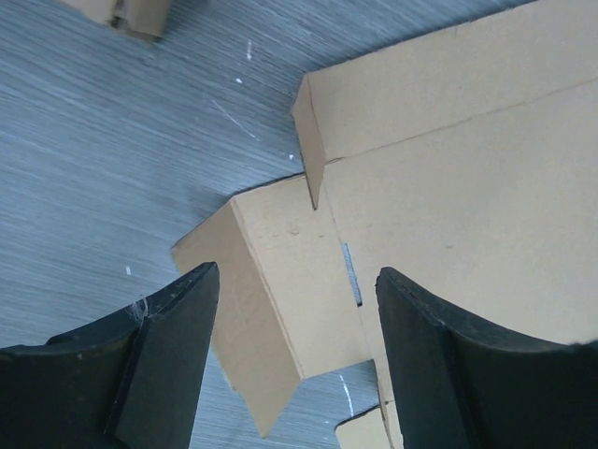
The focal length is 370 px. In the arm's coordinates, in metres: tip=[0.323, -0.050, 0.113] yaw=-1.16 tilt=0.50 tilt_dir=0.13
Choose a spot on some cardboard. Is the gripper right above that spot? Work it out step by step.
Cardboard: pixel (453, 137)
Going straight down, the gripper lands at: (272, 190)
Gap right in the picture ~ 0.124 m
Gap up in the picture ~ 0.033 m
Picture right, in the arm's axes = (cos(yaw), sin(yaw)) = (cos(-1.16), sin(-1.16)) = (0.399, -0.917)
Picture up, in the arm's axes = (-sin(yaw), cos(yaw)) = (0.917, 0.399)
Move = gap right * picture right + gap up * picture up = 0.124 * (0.399, -0.917) + 0.033 * (0.917, 0.399) = (0.080, -0.101) m
Goal = tip + move = (0.323, -0.050) + (0.080, -0.101) = (0.403, -0.151) m
Distance to move = sqrt(0.080**2 + (-0.101)**2) = 0.129 m
Lined up (within 0.02 m)? 0.129 >= 0.02, so no
